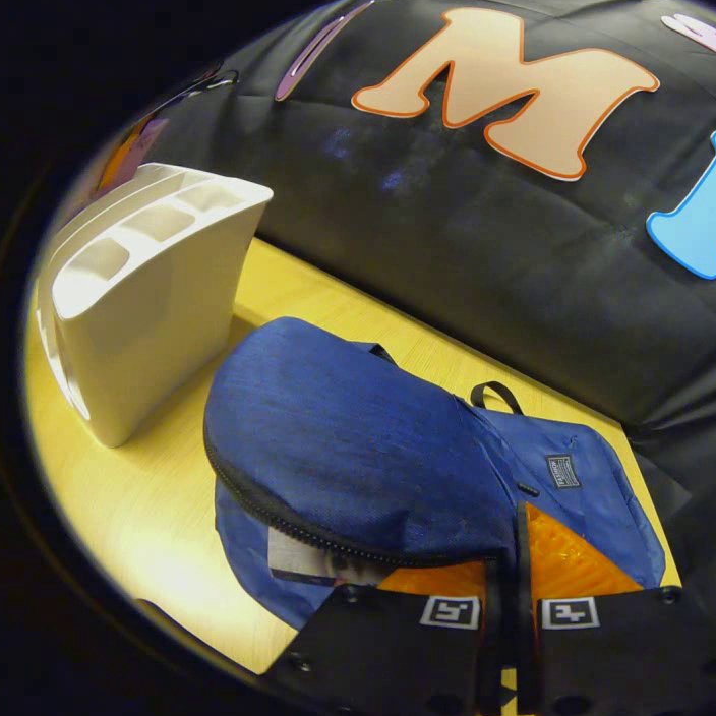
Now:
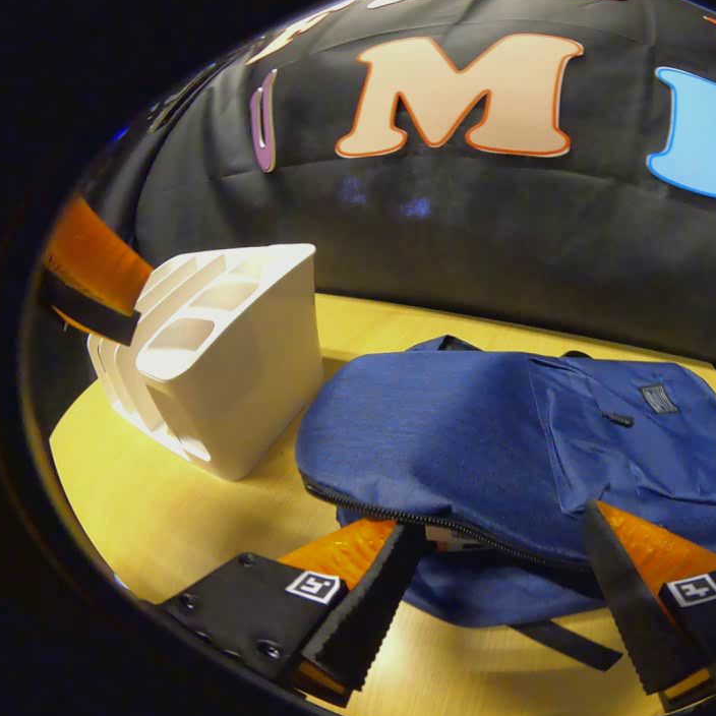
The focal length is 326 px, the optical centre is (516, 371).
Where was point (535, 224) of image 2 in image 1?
[506, 241]
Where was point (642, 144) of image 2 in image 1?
[653, 199]
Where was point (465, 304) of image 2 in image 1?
[400, 298]
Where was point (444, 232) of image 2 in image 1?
[411, 219]
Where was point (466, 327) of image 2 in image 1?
[392, 323]
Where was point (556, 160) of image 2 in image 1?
[561, 184]
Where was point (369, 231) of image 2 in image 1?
[337, 191]
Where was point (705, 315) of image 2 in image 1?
[632, 379]
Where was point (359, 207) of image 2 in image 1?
[337, 164]
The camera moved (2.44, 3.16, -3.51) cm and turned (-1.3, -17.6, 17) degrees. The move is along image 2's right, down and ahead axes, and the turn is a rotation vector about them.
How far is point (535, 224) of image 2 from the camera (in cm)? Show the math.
In image 1: (506, 241)
Lens distortion: too large to triangulate
Depth ≈ 46.5 cm
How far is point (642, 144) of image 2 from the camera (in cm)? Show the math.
In image 1: (653, 199)
Lens distortion: too large to triangulate
Depth ≈ 34.9 cm
